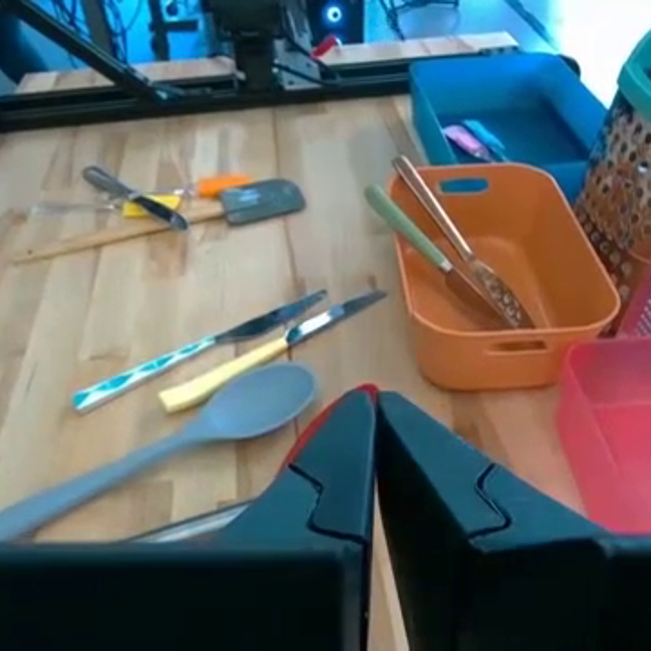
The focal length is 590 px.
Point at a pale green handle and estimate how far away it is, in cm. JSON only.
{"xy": [378, 199], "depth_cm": 50.8}
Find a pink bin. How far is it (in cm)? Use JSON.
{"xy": [644, 386], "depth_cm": 42.5}
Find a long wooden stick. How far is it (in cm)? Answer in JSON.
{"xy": [207, 210], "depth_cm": 62.8}
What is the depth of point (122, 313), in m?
0.527
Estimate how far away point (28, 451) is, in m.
0.429
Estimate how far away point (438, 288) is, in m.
0.524
